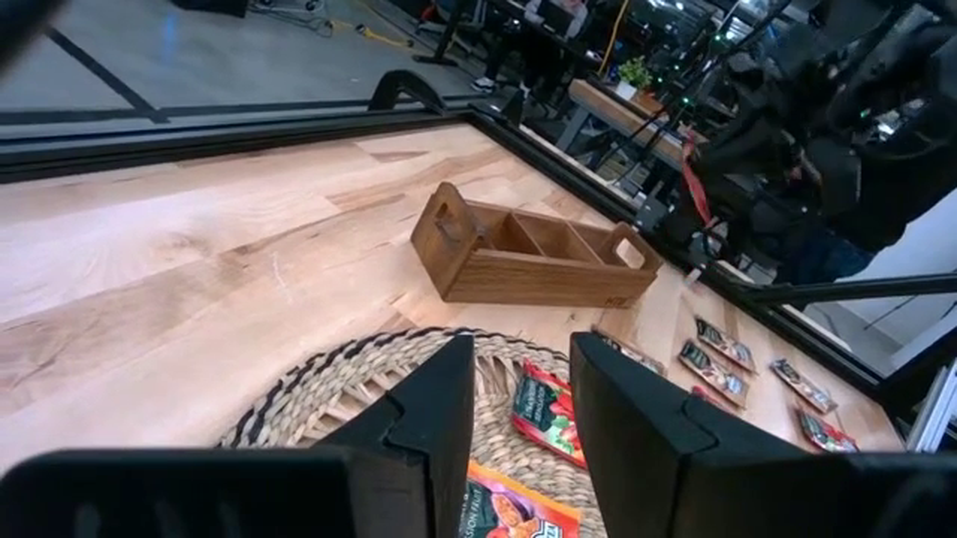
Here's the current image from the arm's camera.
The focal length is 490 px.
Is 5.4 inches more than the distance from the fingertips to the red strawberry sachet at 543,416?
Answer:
No.
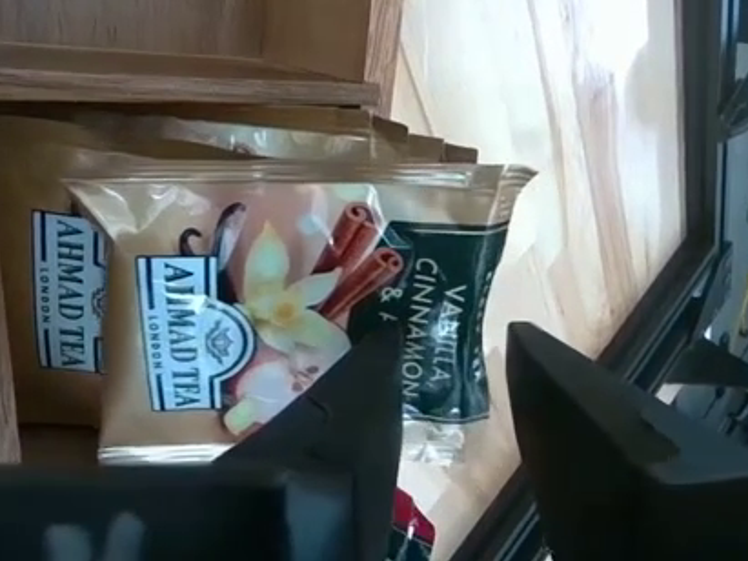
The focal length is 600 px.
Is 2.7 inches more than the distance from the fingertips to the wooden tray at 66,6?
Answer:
No.
